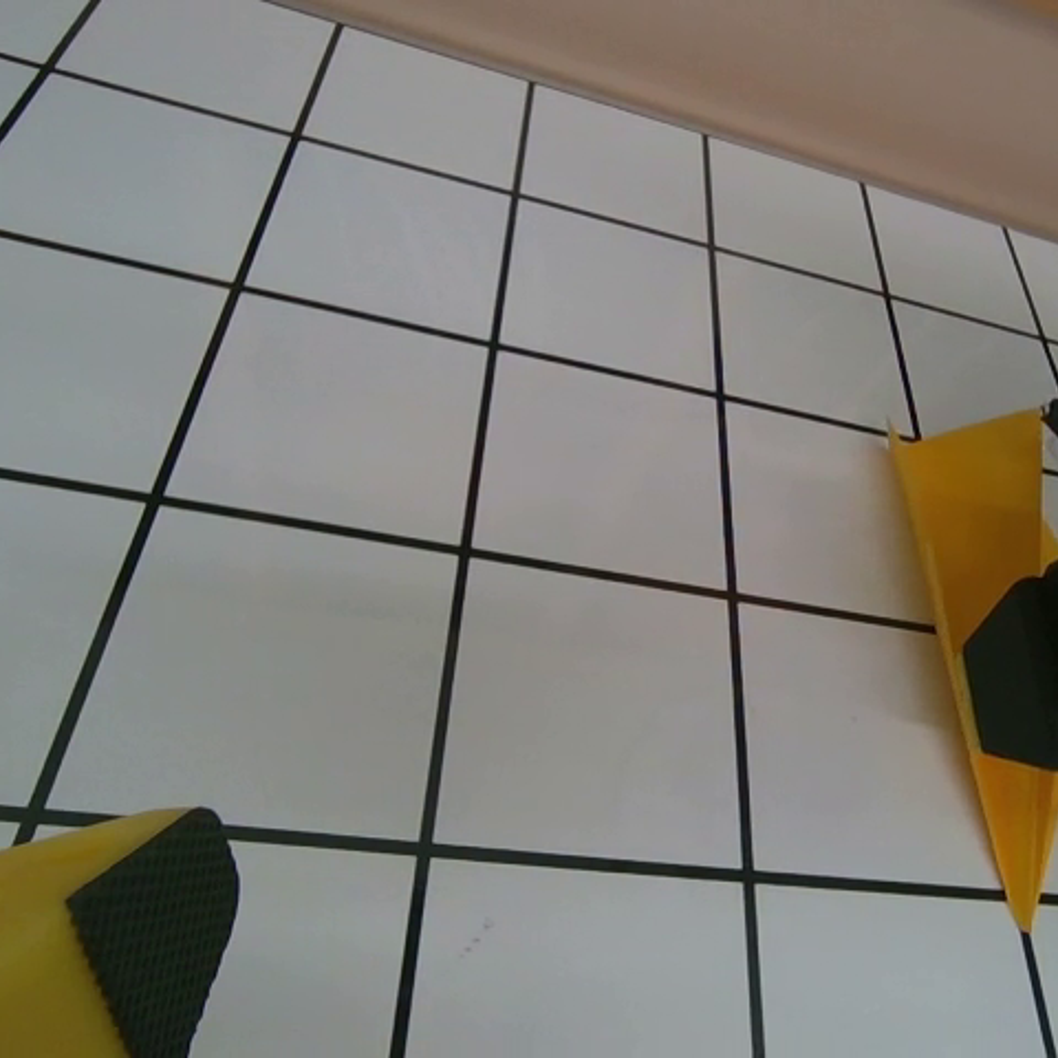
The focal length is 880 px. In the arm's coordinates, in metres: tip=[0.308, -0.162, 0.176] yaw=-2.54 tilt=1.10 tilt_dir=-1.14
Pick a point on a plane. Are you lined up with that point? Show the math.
Plane: pixel (988, 549)
Spot straight below the gripper: (434, 1017)
Error right in the image ≈ 0.196 m
Error up in the image ≈ 0.172 m
Image right, in the arm's axes = (cos(yaw), sin(yaw)) = (cos(-2.54), sin(-2.54)) = (-0.824, -0.566)
Image up, in the arm's axes = (-sin(yaw), cos(yaw)) = (0.566, -0.824)
Move = error right × image right + error up × image up = 0.196 × (-0.824, -0.566) + 0.172 × (0.566, -0.824) = (-0.064, -0.253) m
Goal = tip + move = (0.308, -0.162) + (-0.064, -0.253) = (0.244, -0.415) m
Distance to move = √((-0.064)² + (-0.253)²) = 0.261 m
Lined up (within 0.02 m)? 0.261 ≥ 0.02, so no
